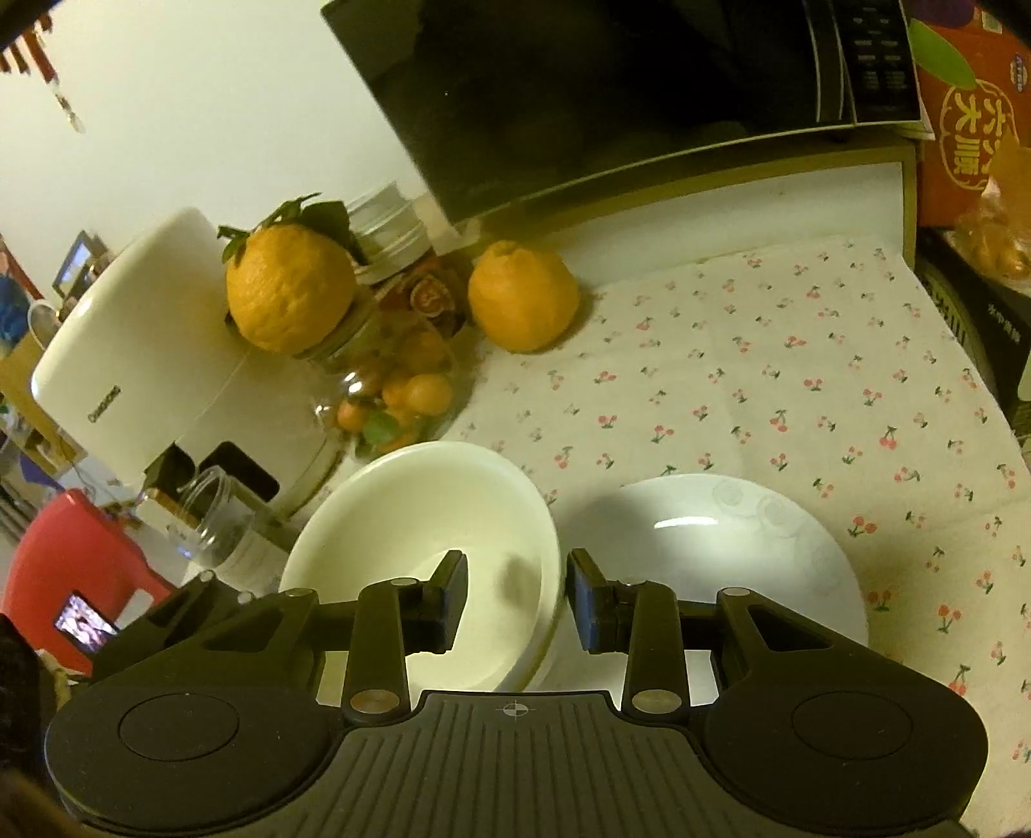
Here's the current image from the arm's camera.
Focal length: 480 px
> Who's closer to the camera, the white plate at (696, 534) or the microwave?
The closer one is the white plate.
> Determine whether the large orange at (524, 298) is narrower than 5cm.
no
